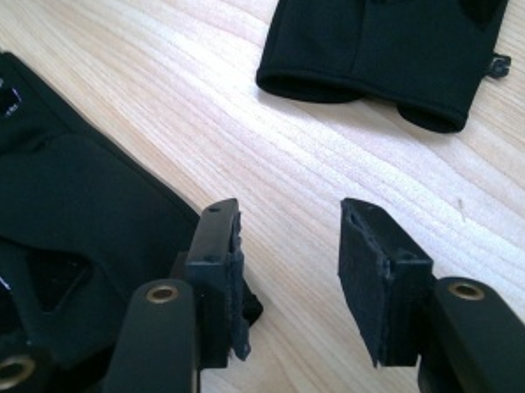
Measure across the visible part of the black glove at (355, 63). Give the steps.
True size ≈ 11.1 cm
Edge pixels: (260, 63), (508, 63)
Apparent size = 508 - 260 = 248 px
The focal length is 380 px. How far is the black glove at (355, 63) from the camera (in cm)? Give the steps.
Depth = focal length * true size / apparent size = 380 * 11.1 / 248 = 17.0 cm
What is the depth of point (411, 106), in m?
0.157
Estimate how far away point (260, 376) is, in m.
0.142
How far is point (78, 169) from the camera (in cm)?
15.4
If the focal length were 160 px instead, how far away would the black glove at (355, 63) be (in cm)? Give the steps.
Depth = focal length * true size / apparent size = 160 * 11.1 / 248 = 7.2 cm
